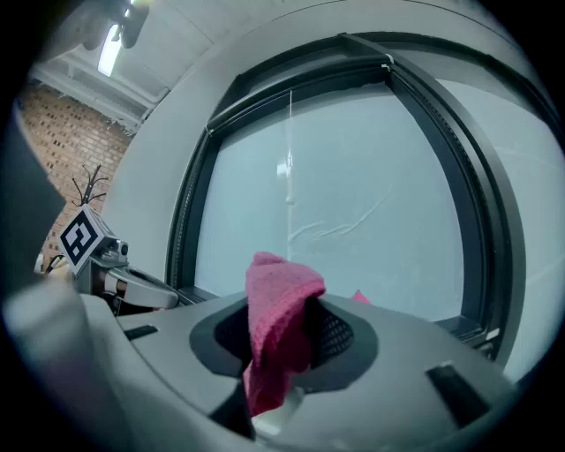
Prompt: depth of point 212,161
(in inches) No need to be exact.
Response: approx. 22 in

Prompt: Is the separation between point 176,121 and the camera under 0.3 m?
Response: nope

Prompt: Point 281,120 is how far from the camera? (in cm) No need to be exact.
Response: approx. 44 cm

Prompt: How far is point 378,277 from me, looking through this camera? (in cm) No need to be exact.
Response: approx. 22 cm

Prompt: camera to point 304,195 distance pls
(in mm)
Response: approx. 328 mm

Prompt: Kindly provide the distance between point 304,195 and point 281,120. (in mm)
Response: approx. 356 mm

